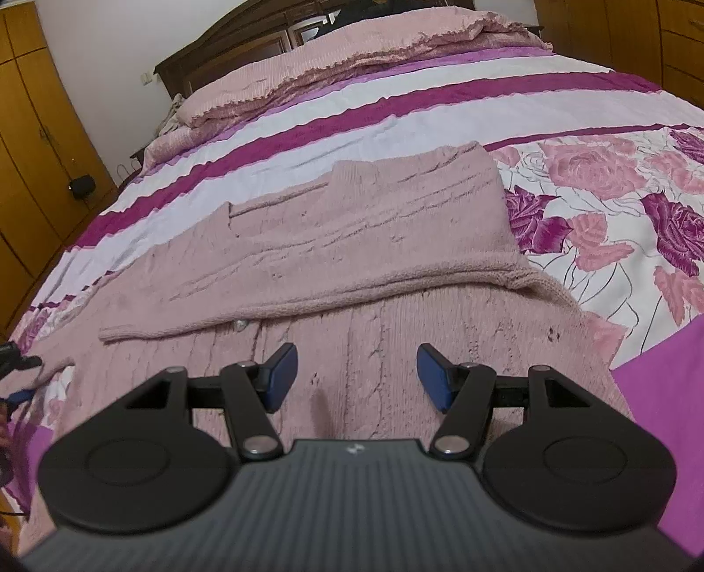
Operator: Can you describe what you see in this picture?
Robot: A dusty-pink knitted garment lies partly folded on a bed with white, pink and purple floral bedding, with a black gripper in front and wooden furniture in the background.
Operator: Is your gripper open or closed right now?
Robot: My gripper is open, with a gap between its two fingertips.
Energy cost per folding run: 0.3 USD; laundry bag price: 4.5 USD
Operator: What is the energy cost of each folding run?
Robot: 0.3 USD
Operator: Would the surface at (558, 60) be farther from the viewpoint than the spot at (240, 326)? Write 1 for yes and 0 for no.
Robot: 1
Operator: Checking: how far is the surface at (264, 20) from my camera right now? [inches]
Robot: roughly 57.1 in
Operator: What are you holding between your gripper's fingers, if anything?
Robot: I'm not holding anything between my fingers.
